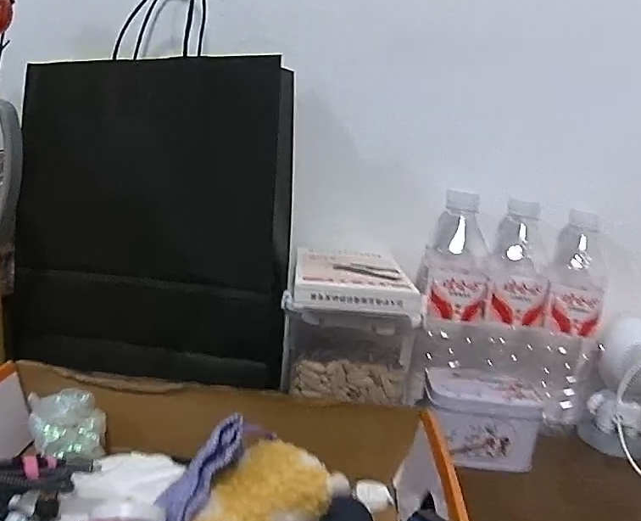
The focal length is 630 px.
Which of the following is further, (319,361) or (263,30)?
(263,30)

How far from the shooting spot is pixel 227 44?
0.617m

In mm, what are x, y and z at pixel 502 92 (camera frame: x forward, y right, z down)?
(603, 186, -171)

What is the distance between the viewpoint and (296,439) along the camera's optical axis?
453 millimetres

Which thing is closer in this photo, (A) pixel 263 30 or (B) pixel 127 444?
(B) pixel 127 444

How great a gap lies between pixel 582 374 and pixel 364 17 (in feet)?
1.350

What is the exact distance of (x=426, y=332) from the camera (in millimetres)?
590

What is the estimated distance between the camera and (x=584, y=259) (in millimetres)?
587

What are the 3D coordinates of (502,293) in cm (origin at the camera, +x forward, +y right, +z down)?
(58.3, 17.3, 2.6)

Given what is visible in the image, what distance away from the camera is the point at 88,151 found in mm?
542

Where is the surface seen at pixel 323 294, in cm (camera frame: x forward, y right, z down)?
(47.9, 0.2, 2.5)

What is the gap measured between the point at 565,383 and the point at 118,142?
1.585 feet

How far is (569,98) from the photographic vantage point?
1.959 ft

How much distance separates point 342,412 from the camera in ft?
1.472

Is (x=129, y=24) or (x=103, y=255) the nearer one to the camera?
(x=103, y=255)

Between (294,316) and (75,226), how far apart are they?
0.715 feet

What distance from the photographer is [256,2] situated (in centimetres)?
60.7

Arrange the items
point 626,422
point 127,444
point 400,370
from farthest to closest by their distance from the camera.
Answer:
point 626,422 > point 400,370 > point 127,444

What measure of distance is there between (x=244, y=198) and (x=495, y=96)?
10.96 inches

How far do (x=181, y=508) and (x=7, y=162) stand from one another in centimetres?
30.0

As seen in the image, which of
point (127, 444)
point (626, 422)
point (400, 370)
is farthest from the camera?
point (626, 422)

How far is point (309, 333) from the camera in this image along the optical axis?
0.527 m

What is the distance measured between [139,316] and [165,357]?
0.044 m
